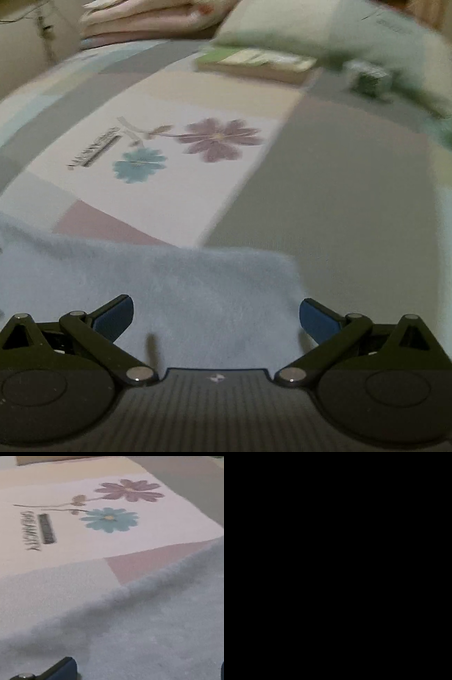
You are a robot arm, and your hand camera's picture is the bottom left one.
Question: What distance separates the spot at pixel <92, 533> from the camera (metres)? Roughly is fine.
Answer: 0.30

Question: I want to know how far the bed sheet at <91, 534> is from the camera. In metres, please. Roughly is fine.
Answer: 0.30

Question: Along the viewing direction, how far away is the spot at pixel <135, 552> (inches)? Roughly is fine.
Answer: 11

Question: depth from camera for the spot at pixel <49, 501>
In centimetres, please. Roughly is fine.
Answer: 37

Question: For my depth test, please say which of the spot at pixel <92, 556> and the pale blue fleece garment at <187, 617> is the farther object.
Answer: spot at pixel <92, 556>

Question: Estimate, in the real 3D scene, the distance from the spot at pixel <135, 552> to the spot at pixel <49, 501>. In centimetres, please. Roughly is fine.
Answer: 18

